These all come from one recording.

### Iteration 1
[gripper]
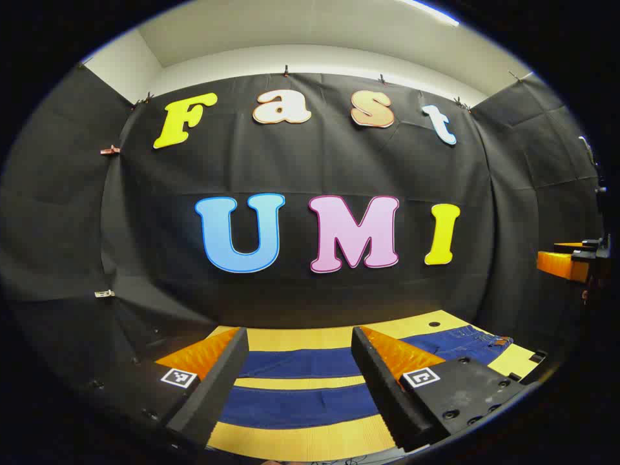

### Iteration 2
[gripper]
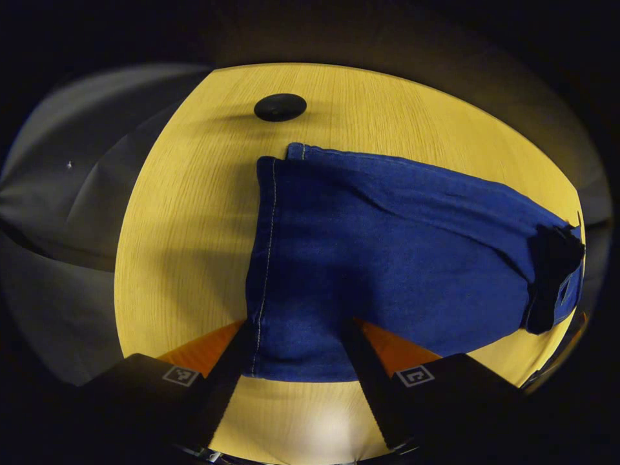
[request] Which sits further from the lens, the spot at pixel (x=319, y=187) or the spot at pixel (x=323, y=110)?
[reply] The spot at pixel (x=323, y=110).
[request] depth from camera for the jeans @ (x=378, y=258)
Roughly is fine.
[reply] 14 cm.
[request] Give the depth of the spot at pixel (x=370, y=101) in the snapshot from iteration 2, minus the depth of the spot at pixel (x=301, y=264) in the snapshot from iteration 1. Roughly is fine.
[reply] -55 cm.
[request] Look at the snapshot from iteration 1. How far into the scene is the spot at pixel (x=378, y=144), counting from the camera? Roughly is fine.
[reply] 75 cm.
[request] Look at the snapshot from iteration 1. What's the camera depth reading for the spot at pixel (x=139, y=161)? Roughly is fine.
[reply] 65 cm.
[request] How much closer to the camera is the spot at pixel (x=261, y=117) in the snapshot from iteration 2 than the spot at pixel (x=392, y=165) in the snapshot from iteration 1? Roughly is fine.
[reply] 58 cm.
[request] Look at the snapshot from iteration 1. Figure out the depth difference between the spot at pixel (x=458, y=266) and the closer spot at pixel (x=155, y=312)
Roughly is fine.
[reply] 15 cm.
